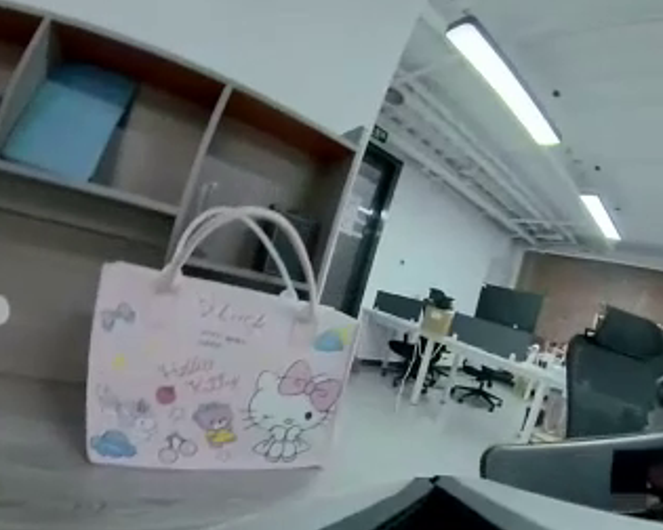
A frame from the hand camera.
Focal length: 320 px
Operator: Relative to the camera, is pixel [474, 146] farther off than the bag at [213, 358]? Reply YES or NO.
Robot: YES
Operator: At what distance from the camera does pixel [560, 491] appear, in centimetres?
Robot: ~8.4 centimetres
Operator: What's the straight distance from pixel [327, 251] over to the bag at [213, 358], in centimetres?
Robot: ~29.5 centimetres
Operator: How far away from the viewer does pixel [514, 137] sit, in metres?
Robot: ~2.889 metres
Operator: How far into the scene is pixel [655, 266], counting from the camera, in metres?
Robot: ~3.191 metres
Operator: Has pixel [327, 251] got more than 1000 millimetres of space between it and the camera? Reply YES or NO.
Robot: NO
